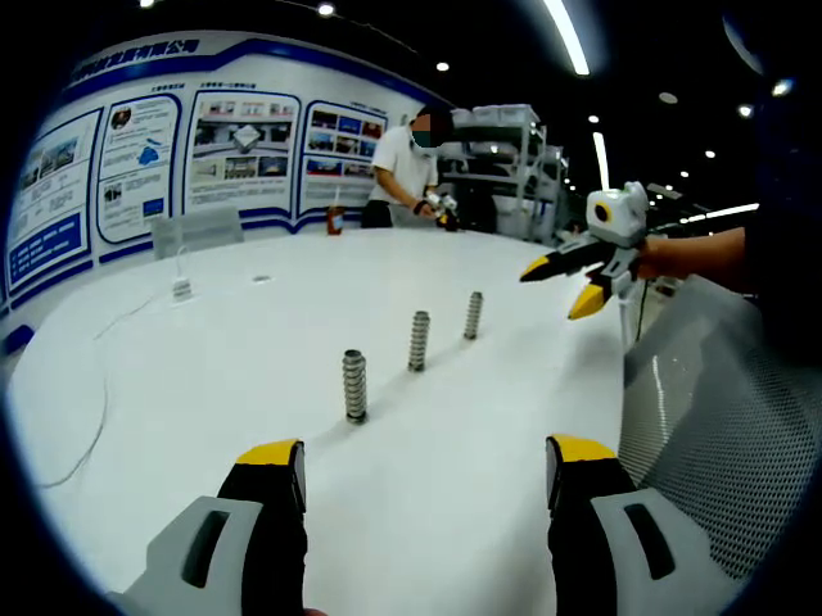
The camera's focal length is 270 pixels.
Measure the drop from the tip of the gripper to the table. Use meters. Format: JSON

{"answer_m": 0.054}

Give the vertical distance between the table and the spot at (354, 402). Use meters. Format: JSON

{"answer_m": 0.020}

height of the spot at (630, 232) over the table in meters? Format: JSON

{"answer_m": 0.170}

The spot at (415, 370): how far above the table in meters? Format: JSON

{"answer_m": 0.000}

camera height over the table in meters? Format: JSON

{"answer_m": 0.153}

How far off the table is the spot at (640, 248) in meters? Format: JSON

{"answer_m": 0.155}

